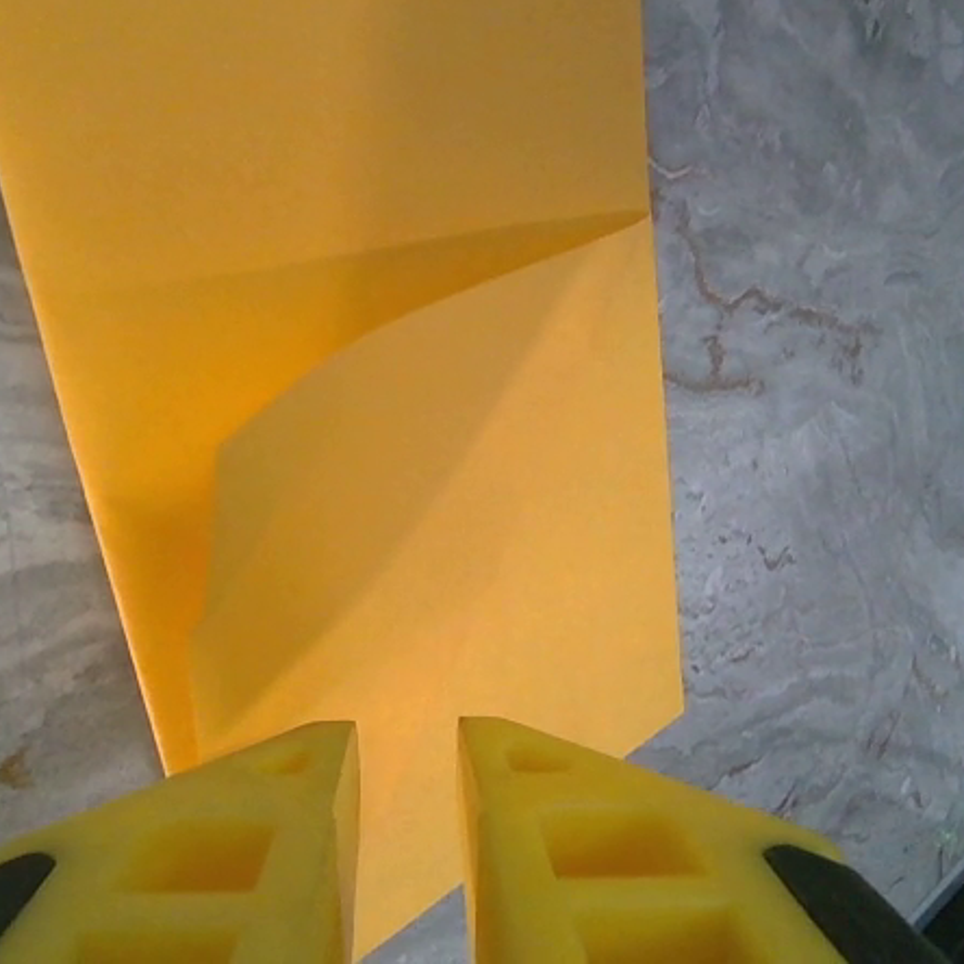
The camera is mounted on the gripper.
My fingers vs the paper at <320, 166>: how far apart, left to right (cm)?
1.0cm to the left
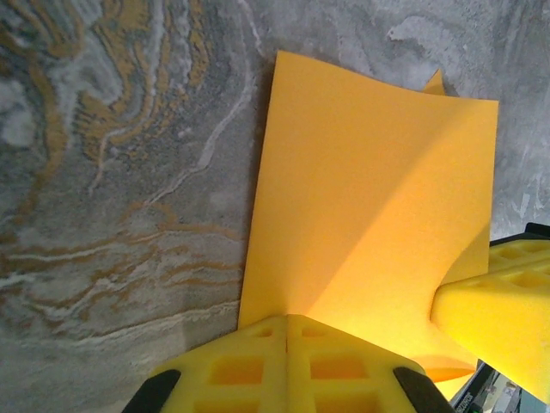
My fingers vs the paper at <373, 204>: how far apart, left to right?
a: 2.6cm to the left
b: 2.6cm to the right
b
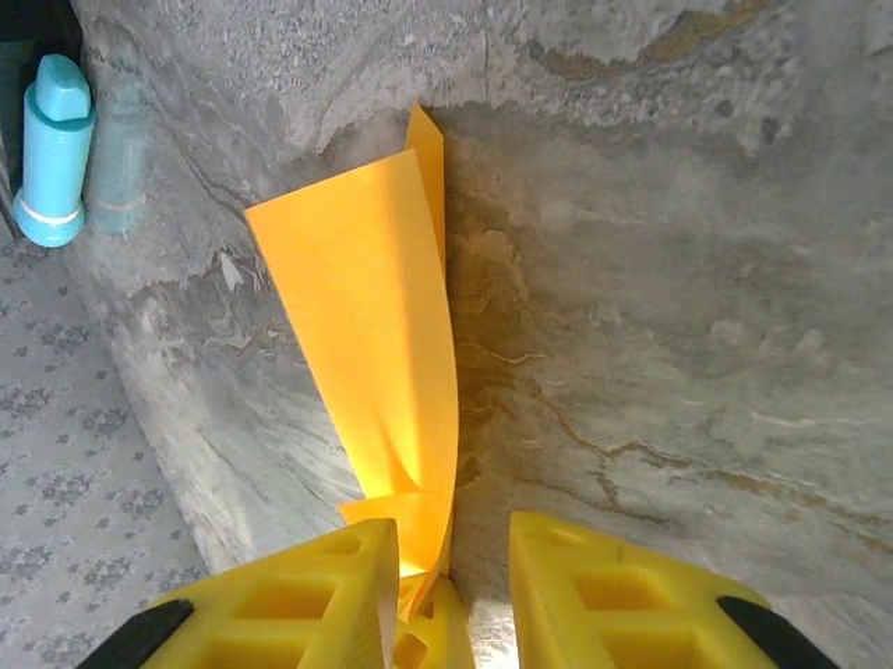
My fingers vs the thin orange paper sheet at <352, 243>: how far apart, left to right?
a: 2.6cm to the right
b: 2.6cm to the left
b
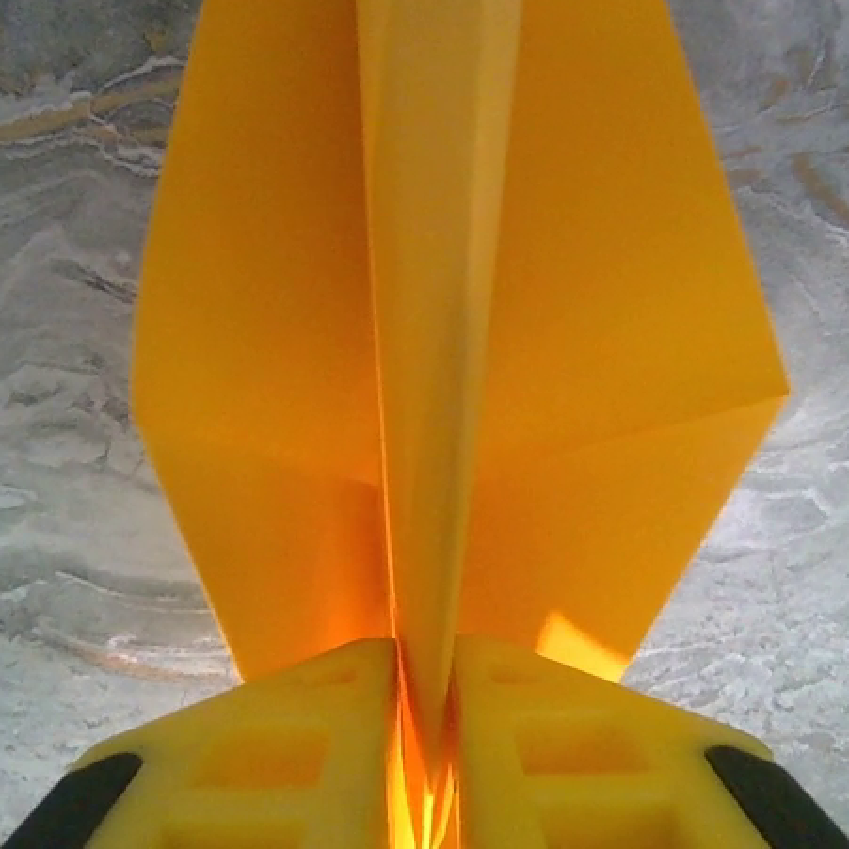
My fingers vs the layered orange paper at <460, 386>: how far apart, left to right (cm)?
0.4cm to the right
